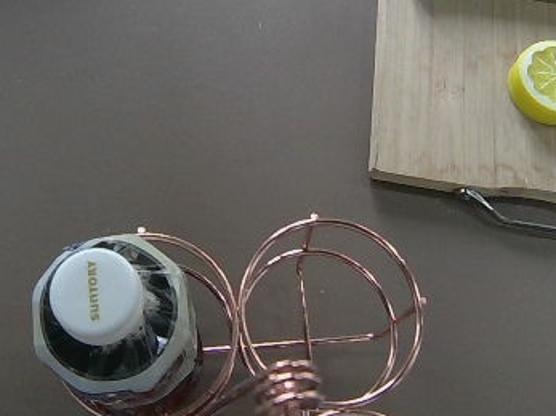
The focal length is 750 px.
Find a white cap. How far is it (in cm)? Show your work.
Position in the image: (98, 293)
Edge pixels: (75, 253), (119, 340)
Apparent size = sqrt((119 - 75)**2 + (340 - 253)**2) = 97 px
Physical size ~ 3.9 cm
Distance = focal length * physical size / apparent size = 750 * 3.9 / 97 = 30.2 cm
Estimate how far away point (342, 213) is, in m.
0.500
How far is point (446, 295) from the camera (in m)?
0.483
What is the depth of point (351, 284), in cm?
48.0
